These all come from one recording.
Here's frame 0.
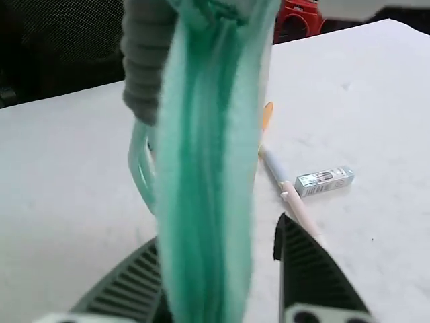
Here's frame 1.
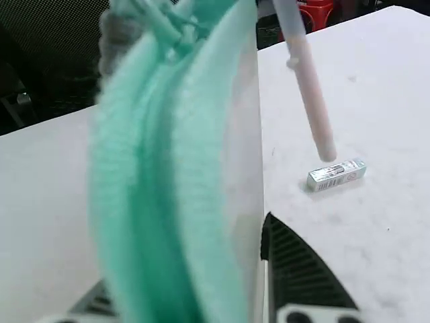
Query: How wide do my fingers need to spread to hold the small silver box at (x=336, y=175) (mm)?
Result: 21 mm
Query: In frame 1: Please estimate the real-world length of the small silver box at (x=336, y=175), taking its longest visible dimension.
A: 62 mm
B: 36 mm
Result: A
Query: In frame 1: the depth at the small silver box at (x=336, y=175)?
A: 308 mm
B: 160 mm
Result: A
